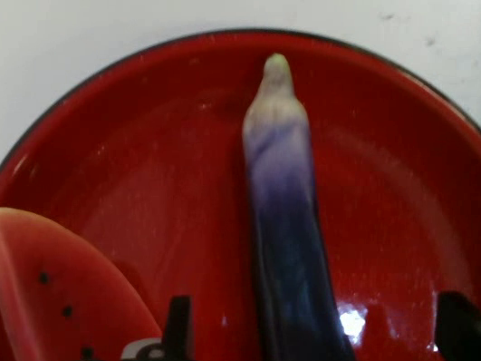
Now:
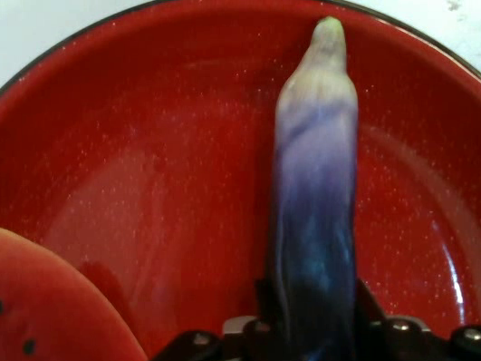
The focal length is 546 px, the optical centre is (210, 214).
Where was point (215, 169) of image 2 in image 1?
[224, 178]
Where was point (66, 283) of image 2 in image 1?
[97, 266]
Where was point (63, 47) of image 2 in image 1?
[100, 75]
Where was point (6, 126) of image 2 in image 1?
[52, 139]
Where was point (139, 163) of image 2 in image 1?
[160, 173]
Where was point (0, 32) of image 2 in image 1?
[47, 63]
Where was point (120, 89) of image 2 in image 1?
[145, 110]
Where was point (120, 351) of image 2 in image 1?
[140, 326]
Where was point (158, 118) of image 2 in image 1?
[177, 135]
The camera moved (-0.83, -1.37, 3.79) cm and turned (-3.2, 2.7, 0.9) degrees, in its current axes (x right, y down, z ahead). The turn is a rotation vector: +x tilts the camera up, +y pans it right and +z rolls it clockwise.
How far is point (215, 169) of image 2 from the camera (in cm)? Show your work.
Same point in image 1: (224, 178)
Lens distortion: small
Corrected for the turn = (224, 178) rotated by (3.2, -2.7, -0.9) degrees = (197, 147)
Parallax in y = 147 − 169 = -22 px
Pixels from centre = 147 − 214 = -67 px
Depth = (focal length × move down − pixels from centre × move ahead) / parallax = (546 × (-1.37) − (-67) × 3.79) / (-22) = (-748.02 − (-253.93)) / (-22) = -494.09 / (-22) = 22.5 cm
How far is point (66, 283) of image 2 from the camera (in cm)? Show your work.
Same point in image 1: (97, 266)
Lens distortion: small
Corrected for the turn = (97, 266) rotated by (3.2, -2.7, -0.9) degrees = (71, 238)
Parallax in y = 238 − 283 = -45 px
Pixels from centre = 238 − 214 = 24 px
Depth = (focal length × move down − pixels from centre × move ahead) / parallax = (546 × (-1.37) − 24 × 3.79) / (-45) = (-748.02 − 90.96) / (-45) = -838.98 / (-45) = 18.6 cm
